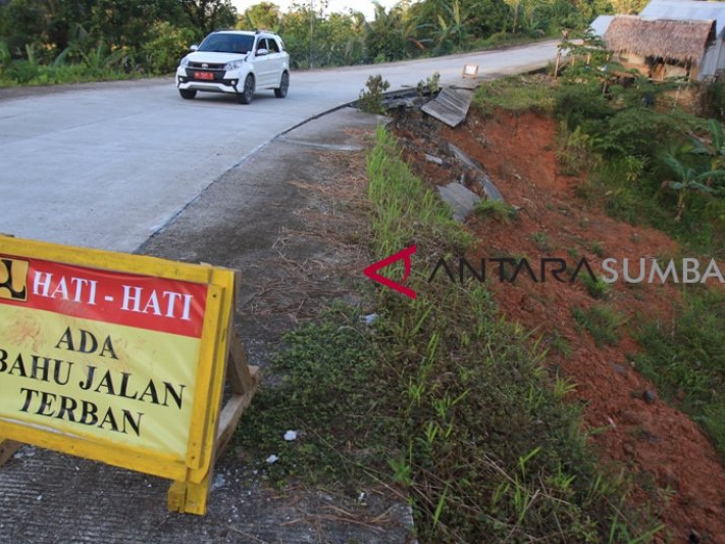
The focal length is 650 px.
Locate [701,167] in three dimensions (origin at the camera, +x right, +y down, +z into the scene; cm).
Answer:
(755, -232, 1447)

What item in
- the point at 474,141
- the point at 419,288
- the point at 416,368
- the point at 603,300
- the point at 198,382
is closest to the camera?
the point at 198,382

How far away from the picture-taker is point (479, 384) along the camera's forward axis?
13.6 ft

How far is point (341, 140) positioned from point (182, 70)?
18.6 ft

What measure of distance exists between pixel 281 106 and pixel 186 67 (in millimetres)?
2227

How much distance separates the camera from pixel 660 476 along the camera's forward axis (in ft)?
16.6

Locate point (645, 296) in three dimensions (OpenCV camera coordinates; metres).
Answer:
(4.15, 0.36, 9.50)

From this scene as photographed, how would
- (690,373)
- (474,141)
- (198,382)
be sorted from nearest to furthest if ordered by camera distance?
(198,382) < (690,373) < (474,141)

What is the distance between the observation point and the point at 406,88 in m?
16.4

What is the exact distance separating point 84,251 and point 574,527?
8.66ft

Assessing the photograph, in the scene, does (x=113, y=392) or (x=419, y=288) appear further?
(x=419, y=288)

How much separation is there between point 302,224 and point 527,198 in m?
7.19

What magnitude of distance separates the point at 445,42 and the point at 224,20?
11958mm

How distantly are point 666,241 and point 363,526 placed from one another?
11105 mm

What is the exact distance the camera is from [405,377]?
3993 mm

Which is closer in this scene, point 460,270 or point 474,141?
point 460,270

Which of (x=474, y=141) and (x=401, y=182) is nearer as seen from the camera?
(x=401, y=182)

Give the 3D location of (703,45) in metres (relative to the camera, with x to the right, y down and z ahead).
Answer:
(9.98, -6.63, 19.01)

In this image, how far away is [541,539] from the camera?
3054 millimetres

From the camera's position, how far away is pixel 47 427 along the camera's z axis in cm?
287

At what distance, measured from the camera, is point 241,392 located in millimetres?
3358

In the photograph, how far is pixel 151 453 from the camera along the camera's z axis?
276 centimetres

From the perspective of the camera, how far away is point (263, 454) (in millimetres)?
3238
